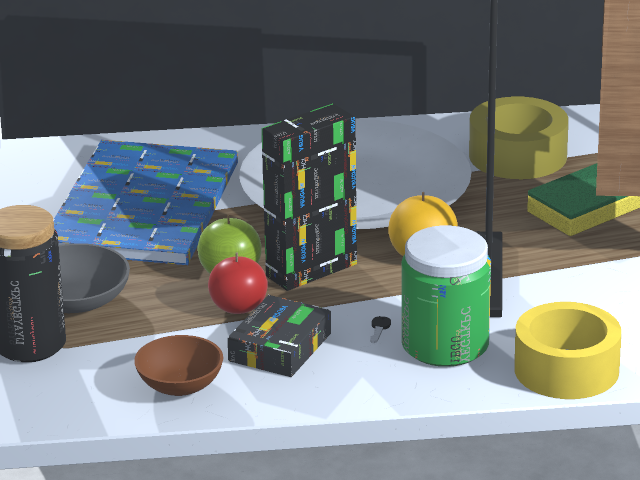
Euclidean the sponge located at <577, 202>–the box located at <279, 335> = 1.4 ft
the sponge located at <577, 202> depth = 8.6 ft
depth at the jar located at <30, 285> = 7.8 ft
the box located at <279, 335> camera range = 7.9 ft
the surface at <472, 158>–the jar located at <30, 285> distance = 2.0 ft
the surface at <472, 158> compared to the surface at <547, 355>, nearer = the surface at <547, 355>
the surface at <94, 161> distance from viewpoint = 9.0 ft
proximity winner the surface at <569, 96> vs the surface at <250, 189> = the surface at <250, 189>
